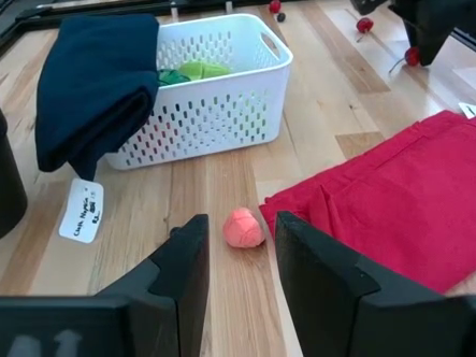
I need the width of the pink fruit near column 243, row 229. Use millimeters.
Answer:
Approx. 29 mm.
